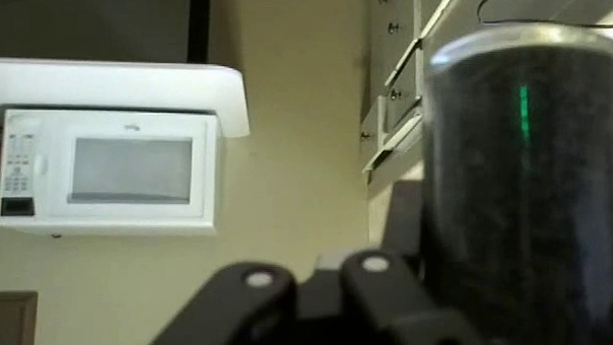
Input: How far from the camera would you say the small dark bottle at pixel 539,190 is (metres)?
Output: 0.128 m
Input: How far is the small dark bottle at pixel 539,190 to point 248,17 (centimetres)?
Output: 220.3 cm
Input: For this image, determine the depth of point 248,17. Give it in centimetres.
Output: 226.8 cm
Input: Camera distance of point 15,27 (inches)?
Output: 81.9 in
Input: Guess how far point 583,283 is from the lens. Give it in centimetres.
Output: 12.3 cm
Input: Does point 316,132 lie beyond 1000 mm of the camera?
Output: yes
